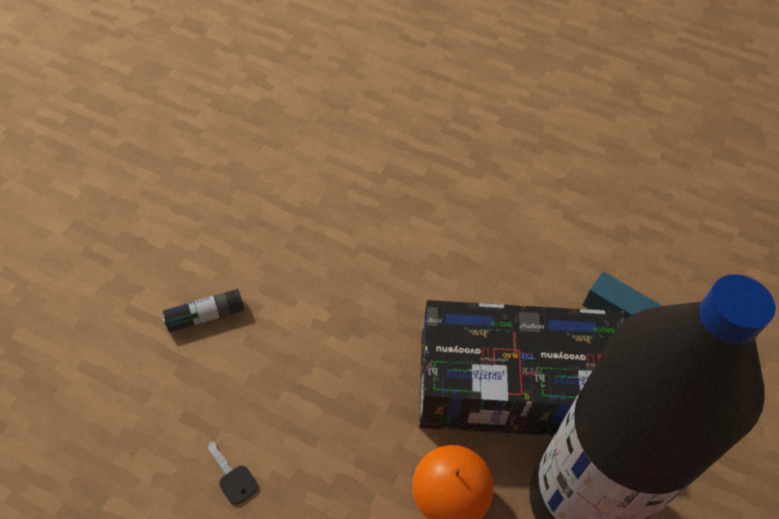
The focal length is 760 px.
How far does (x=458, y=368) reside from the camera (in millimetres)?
610

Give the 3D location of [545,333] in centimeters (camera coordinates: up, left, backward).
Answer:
(-6.2, -12.9, -63.1)

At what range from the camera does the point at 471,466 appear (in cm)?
57.4

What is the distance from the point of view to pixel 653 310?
1.418 ft

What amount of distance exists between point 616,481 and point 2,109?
2.437ft

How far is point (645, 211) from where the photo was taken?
31.20 inches

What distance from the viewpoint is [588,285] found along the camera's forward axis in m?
0.74

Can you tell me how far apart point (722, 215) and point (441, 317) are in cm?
35.5

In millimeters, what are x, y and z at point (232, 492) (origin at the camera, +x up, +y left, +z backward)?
(-186, 125, -609)

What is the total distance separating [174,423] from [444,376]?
23.3cm

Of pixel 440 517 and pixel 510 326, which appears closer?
pixel 440 517

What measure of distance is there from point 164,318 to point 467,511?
1.024ft

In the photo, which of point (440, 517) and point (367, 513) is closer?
point (440, 517)

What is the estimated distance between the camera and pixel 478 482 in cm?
56.9

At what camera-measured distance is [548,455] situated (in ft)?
1.84

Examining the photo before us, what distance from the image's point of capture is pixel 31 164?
79.9cm

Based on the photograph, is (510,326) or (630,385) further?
(510,326)
